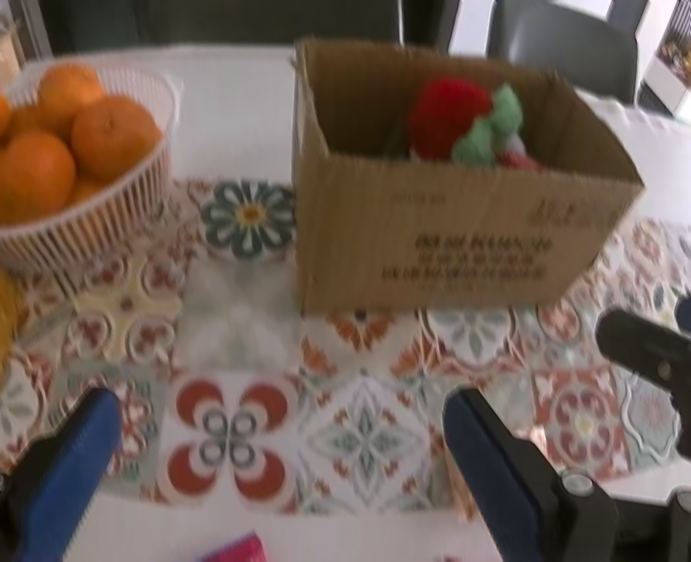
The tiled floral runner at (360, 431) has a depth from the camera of 0.298 m.
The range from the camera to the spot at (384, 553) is 0.251 m.
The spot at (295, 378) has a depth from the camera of 0.313 m.
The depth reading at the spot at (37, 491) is 0.062 m.
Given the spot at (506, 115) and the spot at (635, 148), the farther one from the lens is the spot at (635, 148).
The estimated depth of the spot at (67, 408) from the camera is 0.269 m.
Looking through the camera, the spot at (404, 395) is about 0.317 m away.
